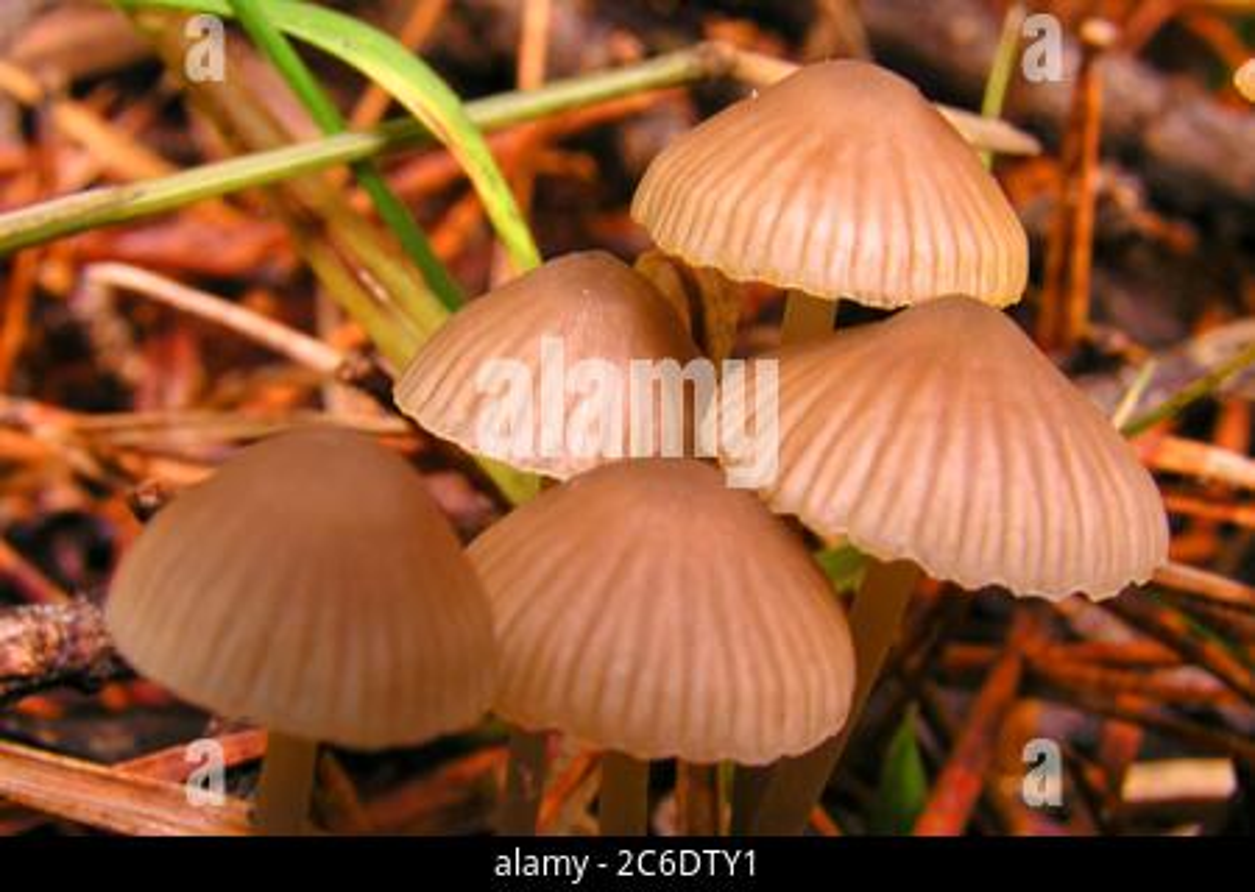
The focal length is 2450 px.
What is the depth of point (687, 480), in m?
0.126
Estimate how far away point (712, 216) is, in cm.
13.2
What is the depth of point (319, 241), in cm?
16.9
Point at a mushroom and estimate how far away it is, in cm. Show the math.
Position in the image: (949, 478)
Edges: (776, 478), (1150, 478)
Apparent size = 1150 - 776 = 374 px
Actual size: about 1.9 cm
Distance from the camera = focal length * actual size / apparent size = 2450 * 1.9 / 374 = 12.4 cm
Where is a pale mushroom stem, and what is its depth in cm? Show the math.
Position in the image: (871, 656)
Edges: (776, 834), (907, 561)
Apparent size = sqrt((907 - 776)^2 + (834 - 561)^2) = 303 px
Actual size: about 1.8 cm
Distance from the camera = focal length * actual size / apparent size = 2450 * 1.8 / 303 = 14.6 cm
